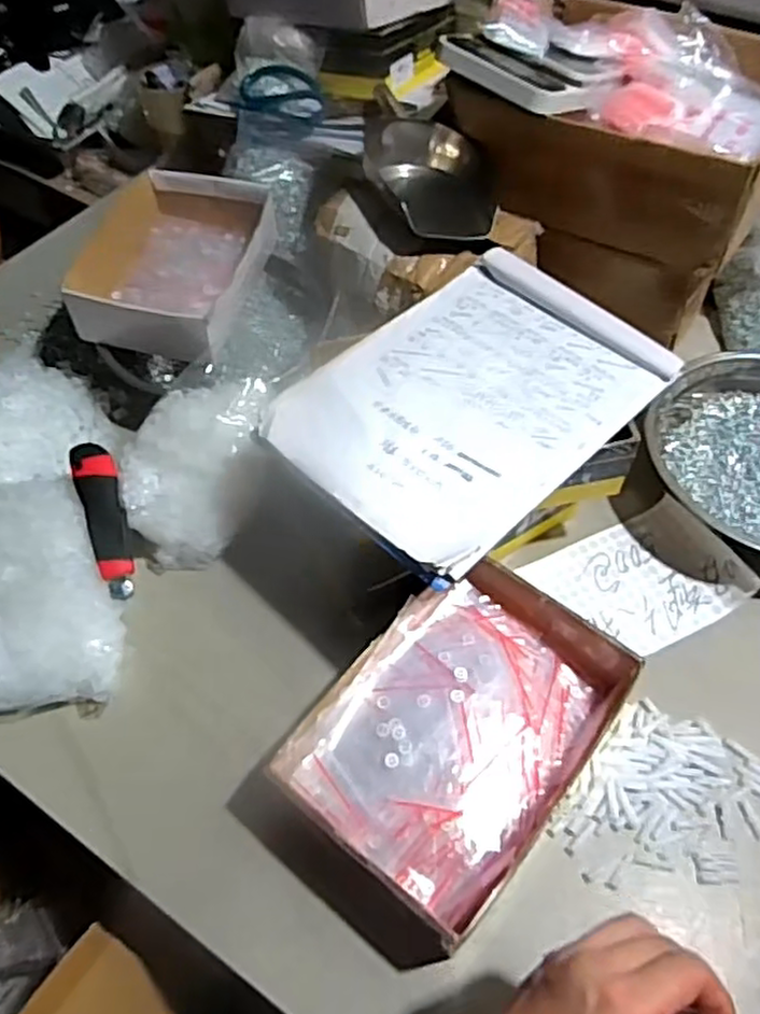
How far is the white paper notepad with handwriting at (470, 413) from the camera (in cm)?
61.5
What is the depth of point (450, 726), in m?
0.551
